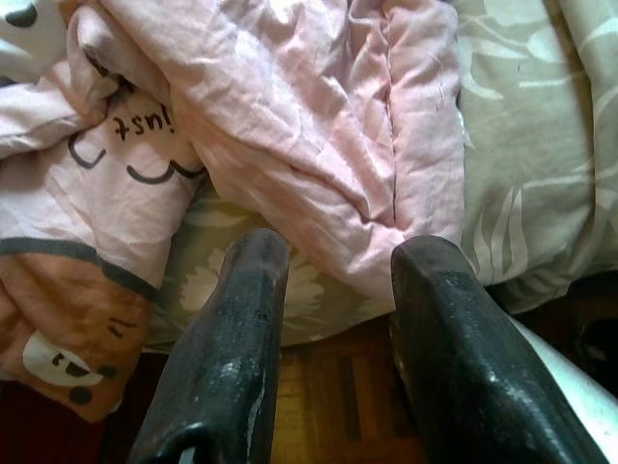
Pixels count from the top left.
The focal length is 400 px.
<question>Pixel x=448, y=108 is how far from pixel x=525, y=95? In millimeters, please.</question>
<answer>50 millimeters</answer>
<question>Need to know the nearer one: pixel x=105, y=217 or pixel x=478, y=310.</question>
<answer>pixel x=478, y=310</answer>
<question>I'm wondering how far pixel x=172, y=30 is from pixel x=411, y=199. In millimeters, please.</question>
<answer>160 millimeters</answer>
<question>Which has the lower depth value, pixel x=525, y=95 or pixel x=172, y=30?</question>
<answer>pixel x=172, y=30</answer>
